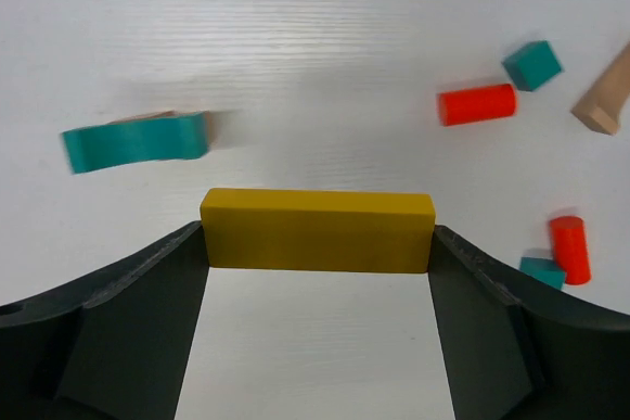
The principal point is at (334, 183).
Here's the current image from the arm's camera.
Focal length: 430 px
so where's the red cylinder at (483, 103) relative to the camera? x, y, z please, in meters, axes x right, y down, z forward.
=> [0.101, -0.055, 0.288]
